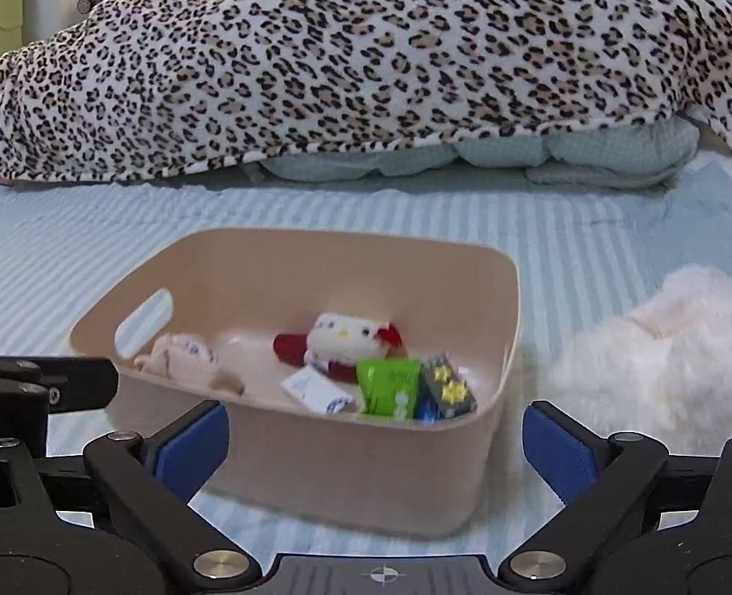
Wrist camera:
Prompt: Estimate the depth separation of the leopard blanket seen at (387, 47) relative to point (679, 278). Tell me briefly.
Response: Around 0.324 metres deeper.

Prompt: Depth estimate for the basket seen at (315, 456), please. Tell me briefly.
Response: 0.277 metres from the camera.

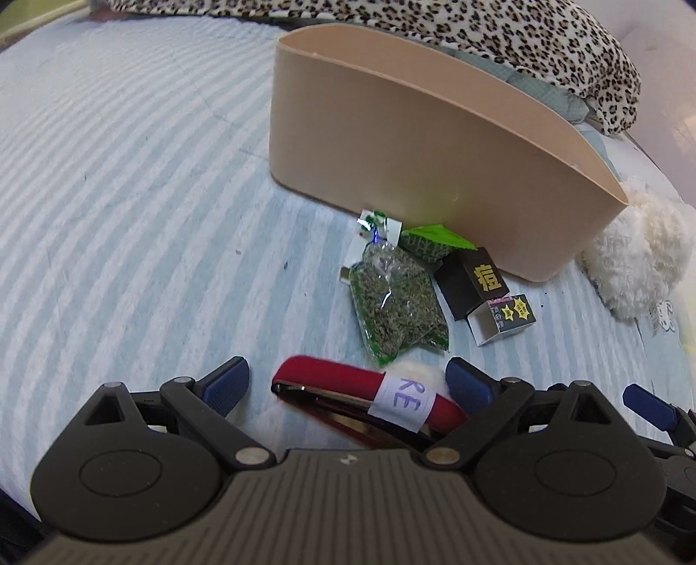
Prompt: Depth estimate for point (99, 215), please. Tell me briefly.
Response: 0.180 metres from the camera.

